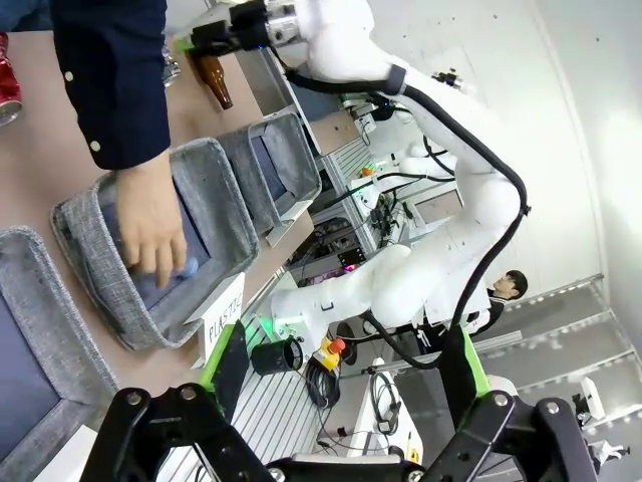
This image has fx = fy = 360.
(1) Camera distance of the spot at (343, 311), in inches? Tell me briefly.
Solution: The camera is separated from the spot at (343, 311) by 35.8 inches.
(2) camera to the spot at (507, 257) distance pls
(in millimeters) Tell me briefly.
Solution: The spot at (507, 257) is at a depth of 3609 millimeters.
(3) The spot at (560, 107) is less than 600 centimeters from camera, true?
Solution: yes
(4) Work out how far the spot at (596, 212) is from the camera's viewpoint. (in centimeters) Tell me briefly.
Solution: Along the camera's viewing axis, the spot at (596, 212) is 302.4 centimeters out.
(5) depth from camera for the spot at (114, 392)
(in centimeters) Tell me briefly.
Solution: Relative to the camera, the spot at (114, 392) sits at a depth of 32.2 centimeters.
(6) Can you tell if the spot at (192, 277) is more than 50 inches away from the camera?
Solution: no
